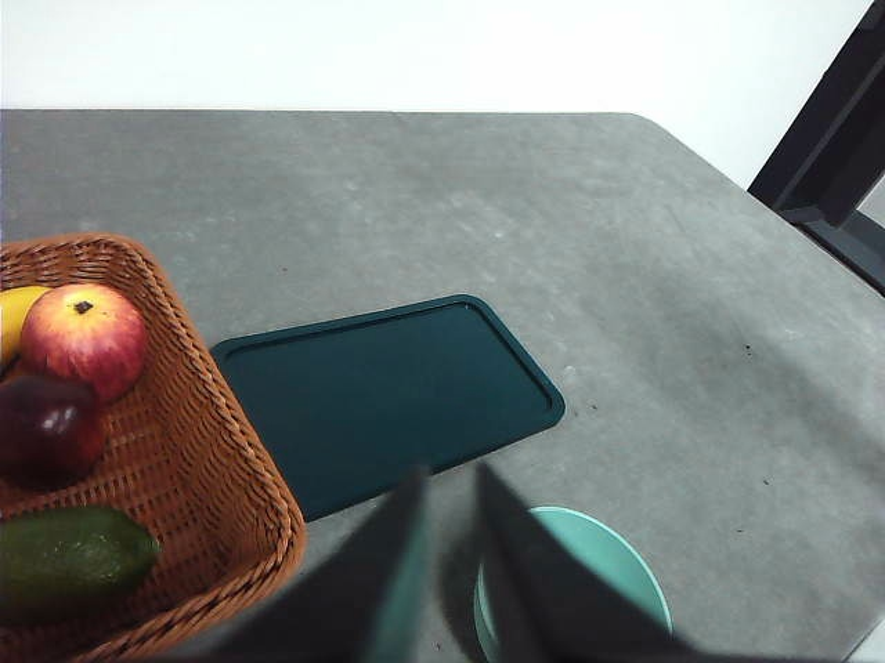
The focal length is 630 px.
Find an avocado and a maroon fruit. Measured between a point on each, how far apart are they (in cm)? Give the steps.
Avocado: at (71, 555), depth ≈ 29.5 cm
Maroon fruit: at (49, 428), depth ≈ 33.4 cm
Offset in the image plane ≈ 6.4 cm
Depth offset = 33.4 - 29.5 = 3.9 cm
Distance = √(offset in the image plane² + depth offset²) = √(6.4² + 3.9²) = 7.5 cm
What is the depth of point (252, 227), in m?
0.60
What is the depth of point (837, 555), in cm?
52.2
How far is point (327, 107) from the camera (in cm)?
80.5
